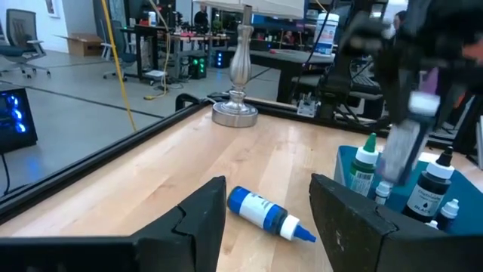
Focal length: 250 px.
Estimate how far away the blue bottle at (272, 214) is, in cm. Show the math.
Real size ≈ 3.3 cm
Edge pixels: (265, 230), (278, 205)
Size in the image = √((278 − 265)² + (230 − 205)²) = 28 px
Depth = focal length × real size / size in the image = 250 × 3.3 / 28 = 29.5 cm
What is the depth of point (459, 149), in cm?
62.8
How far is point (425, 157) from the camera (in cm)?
58.4
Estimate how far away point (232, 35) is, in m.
4.80
